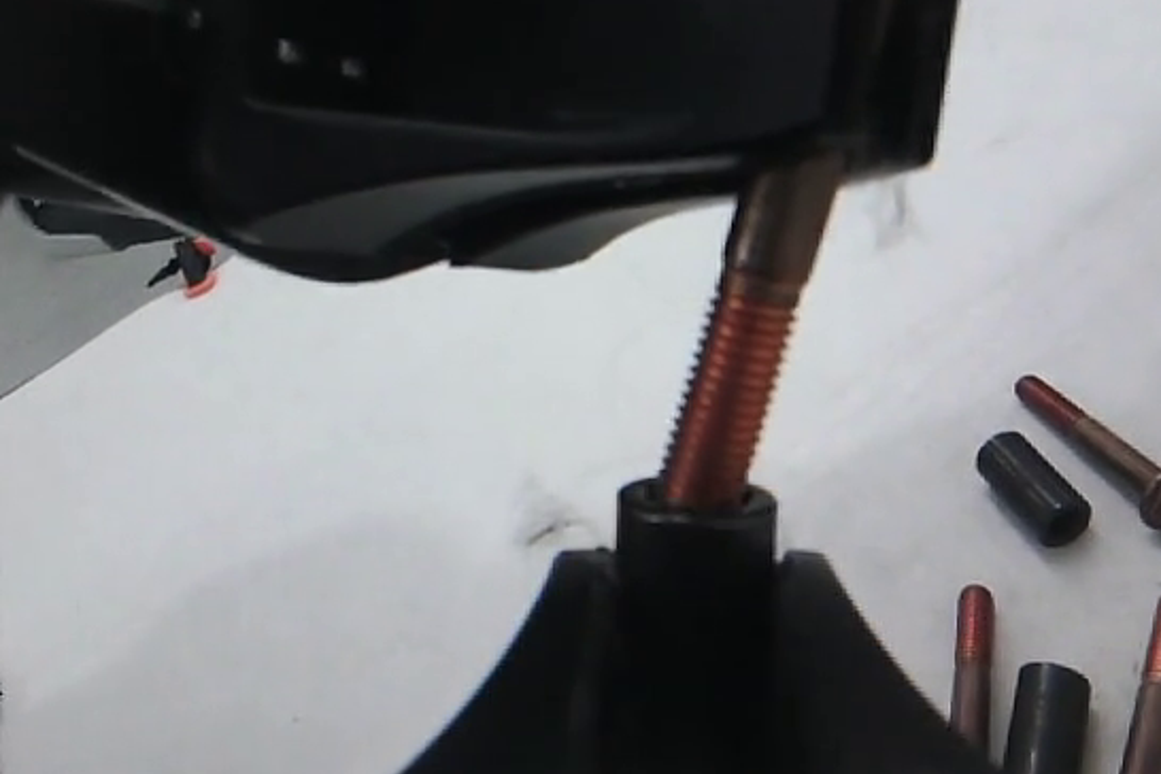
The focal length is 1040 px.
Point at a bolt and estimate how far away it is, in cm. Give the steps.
Position in the image: (734, 371)
Edges: (691, 509), (800, 162)
Size in the image = √((800 − 691)² + (509 − 162)²) = 364 px
Real size ≈ 3.7 cm
Distance from the camera = focal length × real size / size in the image = 1040 × 3.7 / 364 = 10.6 cm
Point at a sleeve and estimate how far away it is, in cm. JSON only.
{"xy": [692, 677], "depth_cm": 10.4}
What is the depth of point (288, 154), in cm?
12.0
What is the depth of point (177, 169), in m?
0.126
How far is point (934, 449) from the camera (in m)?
0.349
